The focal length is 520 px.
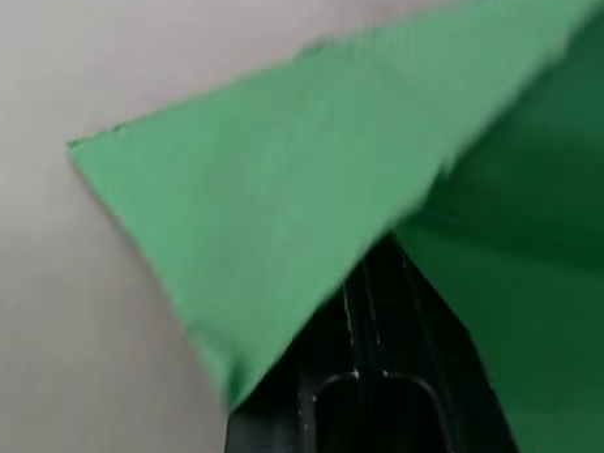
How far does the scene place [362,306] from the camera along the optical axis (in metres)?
0.069

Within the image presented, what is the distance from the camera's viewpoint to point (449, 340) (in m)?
0.066

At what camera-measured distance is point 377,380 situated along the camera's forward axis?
6.1cm

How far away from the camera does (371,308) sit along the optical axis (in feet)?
0.224

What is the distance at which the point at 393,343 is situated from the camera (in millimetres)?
64

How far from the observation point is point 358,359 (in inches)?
2.42

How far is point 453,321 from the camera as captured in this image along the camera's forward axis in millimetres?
69

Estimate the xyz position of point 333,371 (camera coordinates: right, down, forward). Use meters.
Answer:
(0.004, 0.017, 0.061)

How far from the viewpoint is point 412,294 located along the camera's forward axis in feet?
0.232

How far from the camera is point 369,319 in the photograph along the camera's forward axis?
2.62 inches

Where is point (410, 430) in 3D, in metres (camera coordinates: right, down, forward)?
(0.013, 0.024, 0.062)
